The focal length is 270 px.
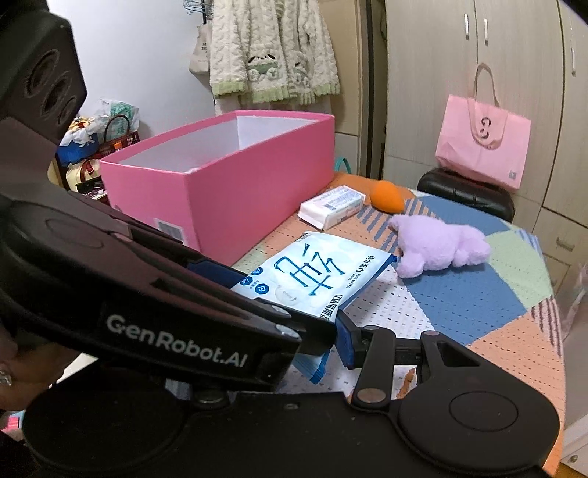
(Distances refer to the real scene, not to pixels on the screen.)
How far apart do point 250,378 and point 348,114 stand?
1305 millimetres

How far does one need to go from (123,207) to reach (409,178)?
103.1 cm

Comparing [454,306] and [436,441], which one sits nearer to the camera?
[436,441]

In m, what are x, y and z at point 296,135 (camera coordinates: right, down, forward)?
(0.008, -0.139, 0.298)

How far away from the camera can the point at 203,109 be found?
1354mm

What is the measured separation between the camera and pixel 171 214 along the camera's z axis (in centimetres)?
22.5

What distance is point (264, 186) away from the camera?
10.97 inches

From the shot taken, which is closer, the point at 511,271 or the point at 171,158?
the point at 511,271

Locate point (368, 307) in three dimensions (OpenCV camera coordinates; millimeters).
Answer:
(66, 43, 221)

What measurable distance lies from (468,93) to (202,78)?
4.346 feet

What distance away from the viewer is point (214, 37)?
2.318ft

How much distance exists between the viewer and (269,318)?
3.52 inches

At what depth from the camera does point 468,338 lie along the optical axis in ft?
0.595

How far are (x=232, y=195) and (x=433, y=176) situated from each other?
2.622 feet

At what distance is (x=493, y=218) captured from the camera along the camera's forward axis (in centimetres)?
33.4

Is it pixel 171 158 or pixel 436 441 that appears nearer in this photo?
pixel 436 441

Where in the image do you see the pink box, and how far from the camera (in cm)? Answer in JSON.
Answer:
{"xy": [239, 191], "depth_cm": 24.6}

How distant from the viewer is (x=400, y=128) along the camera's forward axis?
36.43 inches
